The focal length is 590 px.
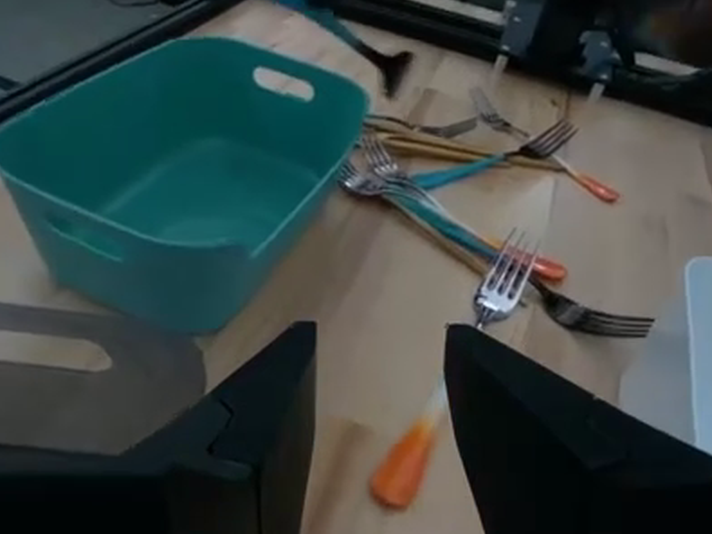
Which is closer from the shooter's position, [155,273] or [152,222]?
[155,273]

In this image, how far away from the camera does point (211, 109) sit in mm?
435

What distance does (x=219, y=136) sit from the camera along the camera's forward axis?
1.460ft

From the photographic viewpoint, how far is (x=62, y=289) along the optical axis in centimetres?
31.8

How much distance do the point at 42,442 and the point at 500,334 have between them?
24.8 cm

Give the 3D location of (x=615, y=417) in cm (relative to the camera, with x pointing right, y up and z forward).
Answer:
(3.1, -1.8, 7.0)

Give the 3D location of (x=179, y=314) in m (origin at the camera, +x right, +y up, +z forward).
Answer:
(-0.092, -0.025, 0.302)

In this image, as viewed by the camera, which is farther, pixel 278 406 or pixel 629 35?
pixel 629 35

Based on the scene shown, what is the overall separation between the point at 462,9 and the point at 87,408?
2.266ft

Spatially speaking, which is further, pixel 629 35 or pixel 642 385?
pixel 629 35

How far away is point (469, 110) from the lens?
0.568 meters

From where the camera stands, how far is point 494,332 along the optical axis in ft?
1.162

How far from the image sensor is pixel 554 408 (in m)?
0.073

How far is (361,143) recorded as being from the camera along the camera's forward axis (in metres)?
0.478

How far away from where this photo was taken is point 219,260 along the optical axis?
0.922 ft

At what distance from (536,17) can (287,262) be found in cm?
45.4

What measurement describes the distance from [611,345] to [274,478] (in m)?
0.341

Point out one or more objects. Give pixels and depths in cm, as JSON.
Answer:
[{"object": "teal bin", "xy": [181, 179], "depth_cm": 40.2}]
